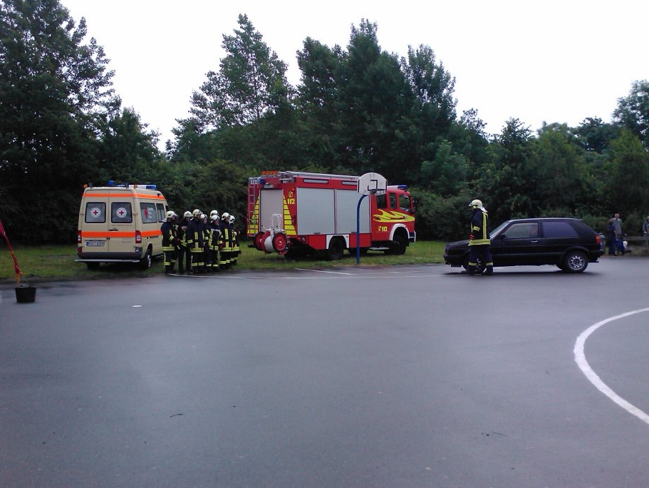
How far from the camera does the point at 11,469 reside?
4494 millimetres

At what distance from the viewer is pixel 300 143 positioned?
55.7 metres

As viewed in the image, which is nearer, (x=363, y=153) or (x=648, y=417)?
(x=648, y=417)

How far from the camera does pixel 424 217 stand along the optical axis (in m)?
41.2

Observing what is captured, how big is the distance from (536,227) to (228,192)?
1968 cm

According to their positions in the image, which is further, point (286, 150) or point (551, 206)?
point (286, 150)

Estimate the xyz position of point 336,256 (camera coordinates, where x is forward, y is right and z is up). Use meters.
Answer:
(24.16, 0.43, -0.44)

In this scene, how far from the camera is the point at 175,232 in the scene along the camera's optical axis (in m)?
19.9

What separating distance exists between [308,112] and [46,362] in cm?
5280

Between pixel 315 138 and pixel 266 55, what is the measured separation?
9.47 metres

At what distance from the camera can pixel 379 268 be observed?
847 inches

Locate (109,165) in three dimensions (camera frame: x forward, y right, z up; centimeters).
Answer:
(3497, -1107, 405)

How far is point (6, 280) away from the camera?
60.9 feet

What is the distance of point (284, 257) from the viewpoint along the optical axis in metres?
24.8

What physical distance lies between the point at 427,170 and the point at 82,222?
34.8 m

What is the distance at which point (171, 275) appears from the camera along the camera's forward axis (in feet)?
63.6

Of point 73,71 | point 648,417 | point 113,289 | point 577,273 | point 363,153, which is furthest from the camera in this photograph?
point 363,153

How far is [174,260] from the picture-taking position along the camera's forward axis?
66.8ft

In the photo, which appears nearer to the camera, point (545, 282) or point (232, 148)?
point (545, 282)

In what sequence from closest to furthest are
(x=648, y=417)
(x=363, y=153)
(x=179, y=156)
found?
(x=648, y=417), (x=363, y=153), (x=179, y=156)

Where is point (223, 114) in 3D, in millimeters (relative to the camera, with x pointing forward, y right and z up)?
(58553, -8696, 11109)

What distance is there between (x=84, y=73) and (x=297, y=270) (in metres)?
22.0

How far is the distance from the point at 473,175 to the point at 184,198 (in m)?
26.8
